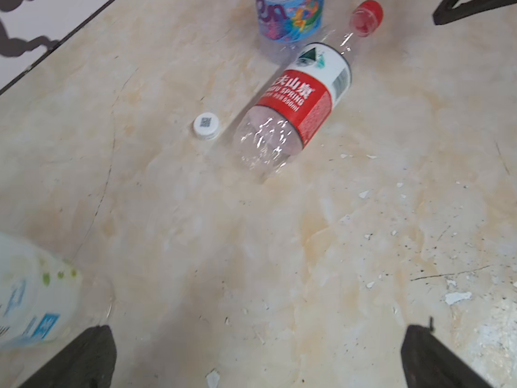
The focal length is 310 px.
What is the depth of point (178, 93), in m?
0.387
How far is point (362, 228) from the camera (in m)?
0.284
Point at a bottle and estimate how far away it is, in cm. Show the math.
Location: (281, 124)
Edges: (289, 65), (335, 105)
Size in the image = sqrt((335 - 289)^2 + (105 - 65)^2) = 61 px
Physical size ≈ 5.7 cm
Distance from the camera = focal length * physical size / size in the image = 310 * 5.7 / 61 = 29.0 cm
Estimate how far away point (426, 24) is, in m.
0.389
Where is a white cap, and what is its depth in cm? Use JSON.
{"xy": [207, 121], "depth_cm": 34.8}
